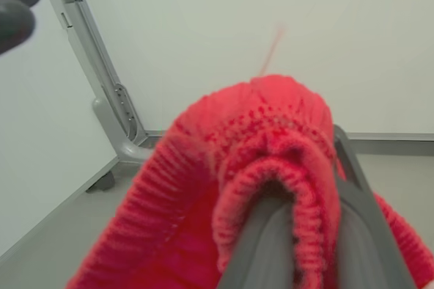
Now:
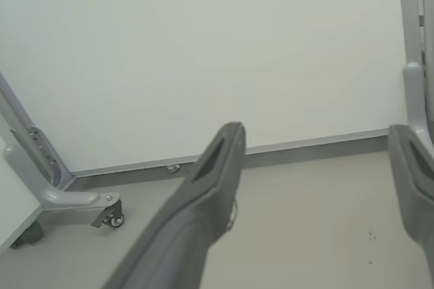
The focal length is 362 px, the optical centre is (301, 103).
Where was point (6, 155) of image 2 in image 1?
[95, 107]
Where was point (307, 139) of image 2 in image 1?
[373, 133]
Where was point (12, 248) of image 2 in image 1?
[87, 192]
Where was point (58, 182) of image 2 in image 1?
[133, 137]
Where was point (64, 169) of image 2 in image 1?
[140, 127]
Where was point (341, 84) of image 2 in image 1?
[419, 82]
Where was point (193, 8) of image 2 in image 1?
out of view
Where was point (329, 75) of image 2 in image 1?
[408, 72]
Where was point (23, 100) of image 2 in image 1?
[112, 58]
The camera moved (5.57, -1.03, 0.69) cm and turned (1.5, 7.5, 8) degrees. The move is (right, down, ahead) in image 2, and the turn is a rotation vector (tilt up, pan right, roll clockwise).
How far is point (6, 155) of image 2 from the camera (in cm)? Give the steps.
In image 1: (95, 107)
Lens distortion: too large to triangulate
Estimated depth ~ 80.4 cm
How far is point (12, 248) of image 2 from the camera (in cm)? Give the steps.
In image 1: (87, 192)
Lens distortion: too large to triangulate
Estimated depth ~ 89.5 cm
